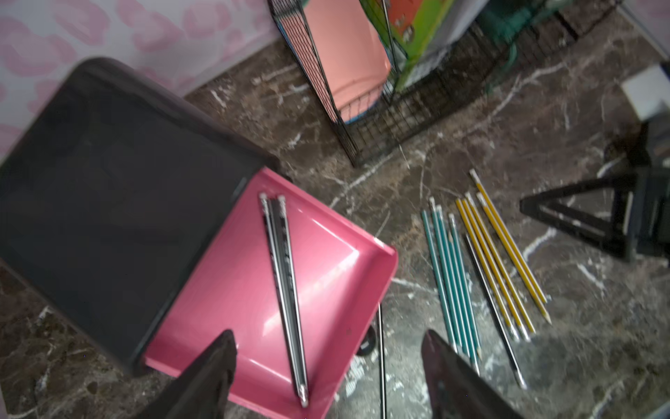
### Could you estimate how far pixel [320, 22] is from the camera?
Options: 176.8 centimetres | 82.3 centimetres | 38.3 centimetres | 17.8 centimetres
38.3 centimetres

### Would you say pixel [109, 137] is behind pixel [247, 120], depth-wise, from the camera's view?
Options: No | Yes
No

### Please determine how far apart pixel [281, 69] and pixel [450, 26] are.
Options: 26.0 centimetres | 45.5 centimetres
26.0 centimetres

